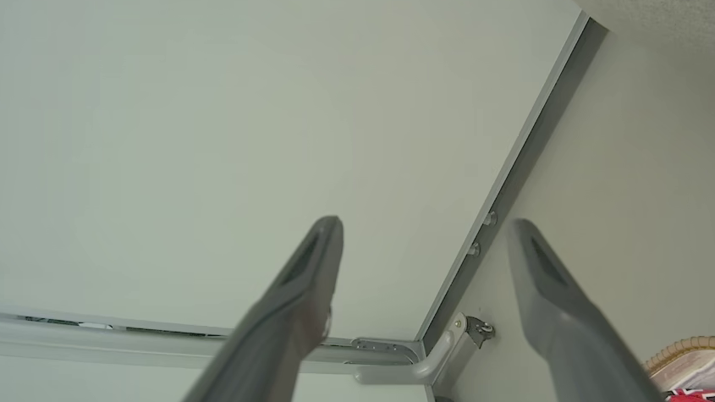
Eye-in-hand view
Figure out whether the spot at column 475, row 398 or the spot at column 420, row 121 is nearer the camera.
The spot at column 420, row 121
Figure out whether the spot at column 192, row 52 or the spot at column 253, row 377 is nearer the camera.
The spot at column 253, row 377
Figure out whether the spot at column 406, row 96 or the spot at column 349, row 326 is nearer the camera.
The spot at column 406, row 96
The spot at column 420, row 121 from the spot at column 253, row 377, distance? Answer in millimeters.
686 mm
The spot at column 370, row 346 is how far from the camera? Answer in millimeters.
1035 mm
Based on this photo, what's the distance between the spot at column 406, row 96 and the spot at column 192, row 52? Answer in millimeters.
332 mm
Estimate the real-world distance between the spot at column 475, row 398 and the spot at column 349, row 326. Answer in millimeters.
325 mm
